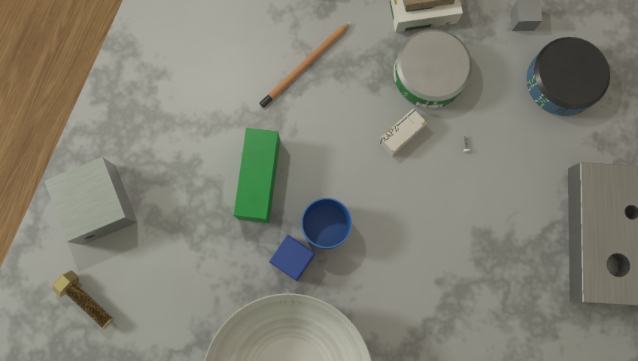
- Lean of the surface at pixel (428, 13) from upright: 90 deg
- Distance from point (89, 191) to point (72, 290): 108 mm
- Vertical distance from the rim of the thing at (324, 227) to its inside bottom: 39 mm
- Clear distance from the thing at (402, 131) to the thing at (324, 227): 84 mm
